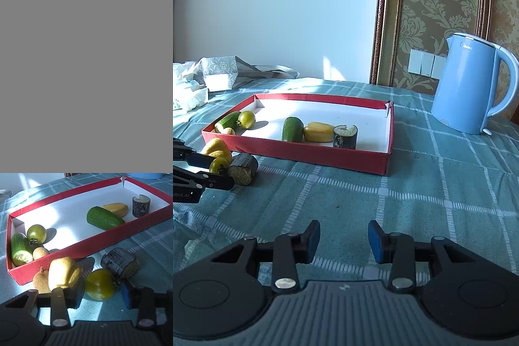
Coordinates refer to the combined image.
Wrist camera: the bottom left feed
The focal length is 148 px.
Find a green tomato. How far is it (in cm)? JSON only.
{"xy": [100, 287], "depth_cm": 13.3}
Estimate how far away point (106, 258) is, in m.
0.16
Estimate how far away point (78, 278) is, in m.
0.16
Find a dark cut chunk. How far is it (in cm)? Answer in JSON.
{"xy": [120, 262], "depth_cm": 15.4}
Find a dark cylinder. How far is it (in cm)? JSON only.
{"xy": [140, 206], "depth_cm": 25.8}
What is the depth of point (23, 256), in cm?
18.2
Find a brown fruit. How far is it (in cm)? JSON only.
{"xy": [41, 281], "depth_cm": 15.4}
